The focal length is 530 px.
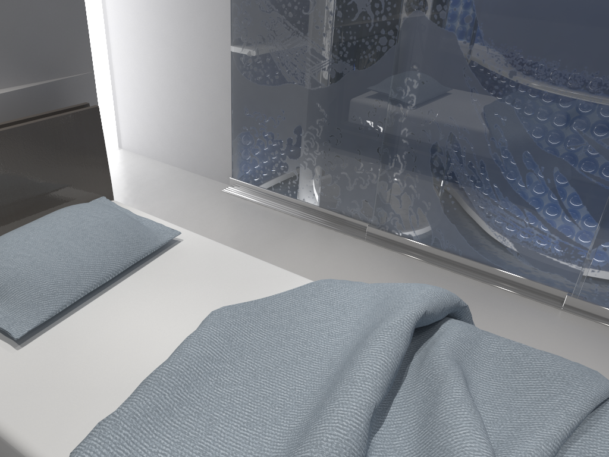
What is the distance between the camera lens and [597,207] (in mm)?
2308

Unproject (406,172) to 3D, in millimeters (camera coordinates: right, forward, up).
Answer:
(530, 2739, 292)

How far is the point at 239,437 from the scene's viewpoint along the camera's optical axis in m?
1.23

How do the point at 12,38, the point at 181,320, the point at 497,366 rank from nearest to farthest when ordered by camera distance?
the point at 497,366, the point at 181,320, the point at 12,38

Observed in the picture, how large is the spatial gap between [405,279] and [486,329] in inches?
18.6

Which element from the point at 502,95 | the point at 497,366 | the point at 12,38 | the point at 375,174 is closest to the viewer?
the point at 497,366

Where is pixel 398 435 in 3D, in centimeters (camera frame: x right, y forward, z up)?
(23, 126, -49)

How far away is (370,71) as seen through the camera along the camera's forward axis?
2.66m

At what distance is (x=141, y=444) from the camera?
1.17m

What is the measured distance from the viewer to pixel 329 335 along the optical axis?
157cm

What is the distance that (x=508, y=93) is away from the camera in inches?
91.5

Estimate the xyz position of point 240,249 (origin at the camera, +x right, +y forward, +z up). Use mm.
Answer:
(-342, 2823, -113)

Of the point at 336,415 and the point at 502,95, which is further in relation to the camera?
the point at 502,95

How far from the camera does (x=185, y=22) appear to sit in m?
3.20

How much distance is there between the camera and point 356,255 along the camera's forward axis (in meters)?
2.84

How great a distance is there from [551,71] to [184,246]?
5.47ft

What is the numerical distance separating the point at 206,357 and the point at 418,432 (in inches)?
22.4

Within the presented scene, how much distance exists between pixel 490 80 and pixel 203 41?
1732 mm

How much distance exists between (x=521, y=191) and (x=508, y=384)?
1.29m

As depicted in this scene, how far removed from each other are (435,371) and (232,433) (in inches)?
21.2

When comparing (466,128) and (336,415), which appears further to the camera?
(466,128)

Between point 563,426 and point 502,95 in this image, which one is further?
point 502,95

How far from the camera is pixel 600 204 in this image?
7.54 ft
